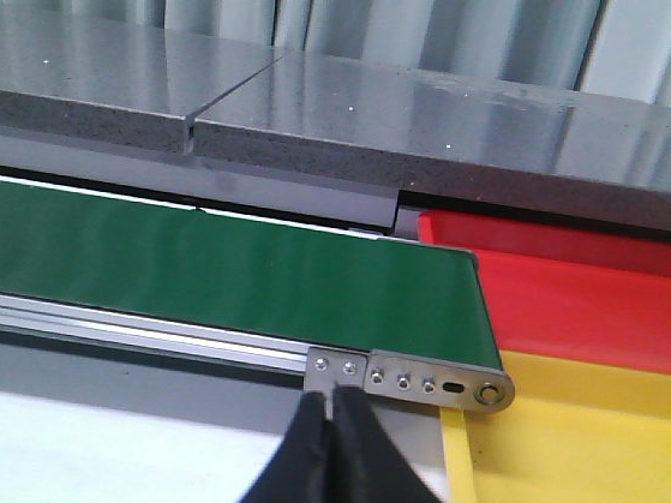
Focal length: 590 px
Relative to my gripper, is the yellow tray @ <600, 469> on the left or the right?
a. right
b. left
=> a
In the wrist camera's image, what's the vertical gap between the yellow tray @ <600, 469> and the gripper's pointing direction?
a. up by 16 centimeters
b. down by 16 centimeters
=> b
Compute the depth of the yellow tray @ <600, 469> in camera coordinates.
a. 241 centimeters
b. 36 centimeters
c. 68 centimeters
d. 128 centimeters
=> b
